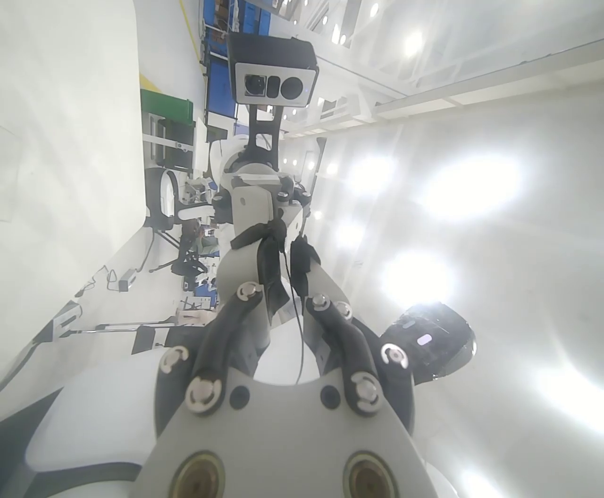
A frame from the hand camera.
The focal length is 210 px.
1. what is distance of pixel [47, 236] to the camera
Depth: 325 mm.
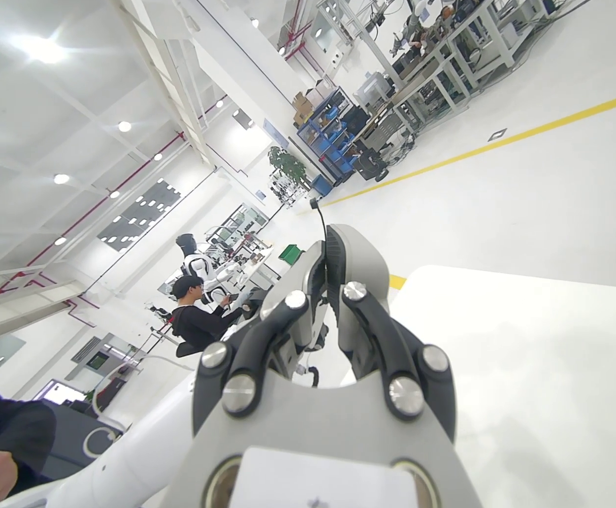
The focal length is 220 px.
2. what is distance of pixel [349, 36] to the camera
Depth: 3080 mm.
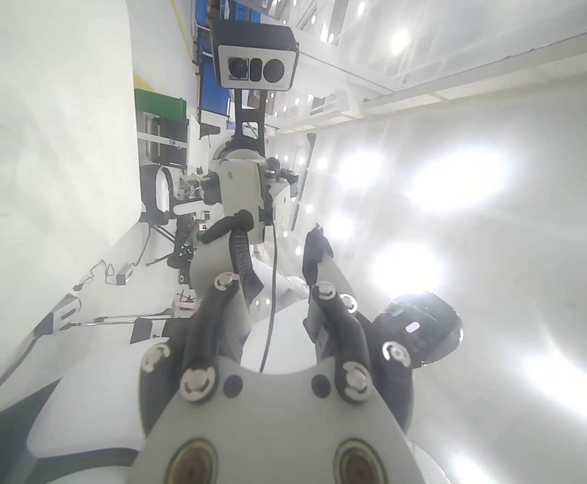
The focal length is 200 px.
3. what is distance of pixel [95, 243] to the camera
Depth: 466 mm.
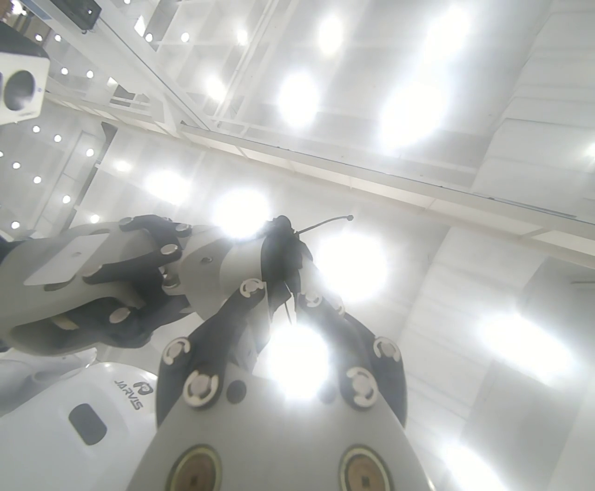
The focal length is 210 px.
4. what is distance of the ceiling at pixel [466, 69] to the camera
Depth: 2394 mm.
